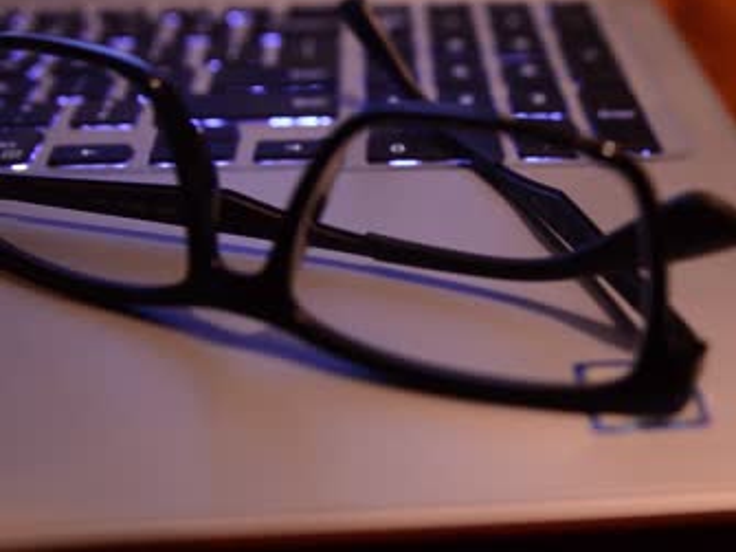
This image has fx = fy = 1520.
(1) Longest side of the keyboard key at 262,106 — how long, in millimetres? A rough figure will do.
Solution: Taking its longest dimension, the keyboard key at 262,106 measures about 44 mm.
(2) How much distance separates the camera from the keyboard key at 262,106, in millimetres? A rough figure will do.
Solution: The keyboard key at 262,106 sits 454 mm from the camera.
